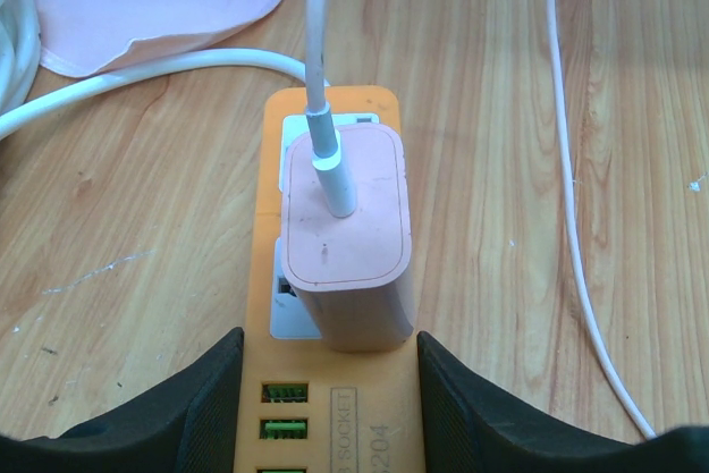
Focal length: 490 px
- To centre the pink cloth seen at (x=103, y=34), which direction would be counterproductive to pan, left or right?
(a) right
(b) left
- (a) right
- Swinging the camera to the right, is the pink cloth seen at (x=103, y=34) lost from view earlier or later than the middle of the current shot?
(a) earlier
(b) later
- (a) earlier
